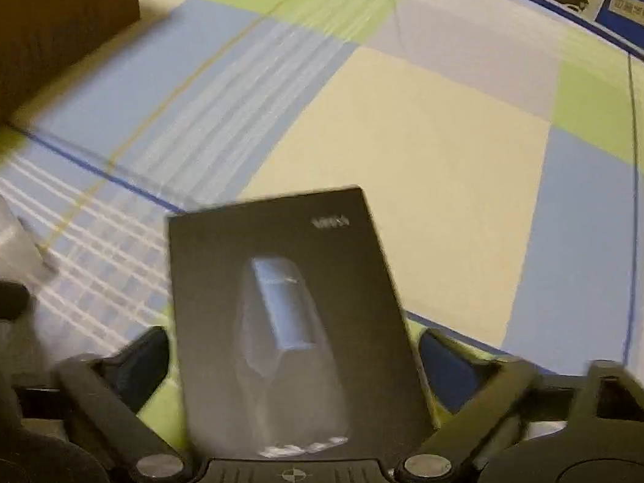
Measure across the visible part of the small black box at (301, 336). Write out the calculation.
Physical size ≈ 6.5 cm
Edge pixels: (178, 355), (403, 321)
Apparent size = √((403 − 178)² + (355 − 321)²) = 228 px
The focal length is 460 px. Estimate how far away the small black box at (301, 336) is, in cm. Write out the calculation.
Depth = focal length × physical size / apparent size = 460 × 6.5 / 228 = 13.1 cm
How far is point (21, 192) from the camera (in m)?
0.219
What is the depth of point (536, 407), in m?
0.079
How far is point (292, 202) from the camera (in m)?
0.152
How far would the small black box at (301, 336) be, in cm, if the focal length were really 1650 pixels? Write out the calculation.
Depth = focal length × physical size / apparent size = 1650 × 6.5 / 228 = 47.0 cm
